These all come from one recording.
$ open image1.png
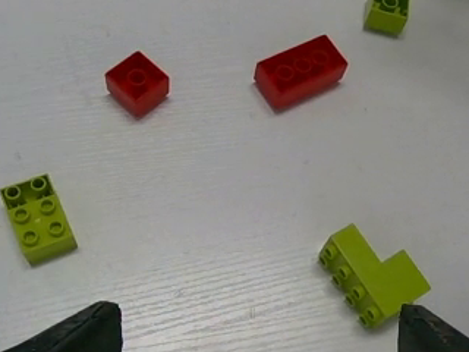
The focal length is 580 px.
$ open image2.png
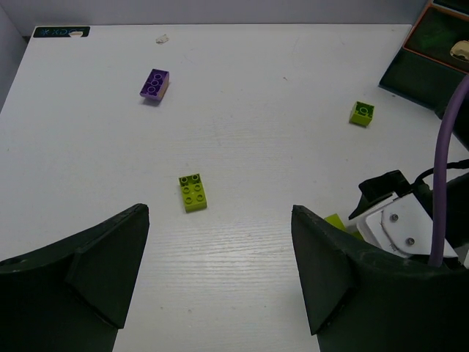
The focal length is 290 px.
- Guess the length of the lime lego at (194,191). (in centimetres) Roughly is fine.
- 5 cm
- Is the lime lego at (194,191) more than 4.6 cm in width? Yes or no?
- no
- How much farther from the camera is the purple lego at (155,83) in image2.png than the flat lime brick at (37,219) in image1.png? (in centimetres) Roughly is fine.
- 16 cm
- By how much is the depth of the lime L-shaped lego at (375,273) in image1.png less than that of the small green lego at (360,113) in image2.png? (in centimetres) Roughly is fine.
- 12 cm
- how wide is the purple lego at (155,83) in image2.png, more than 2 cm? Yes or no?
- yes
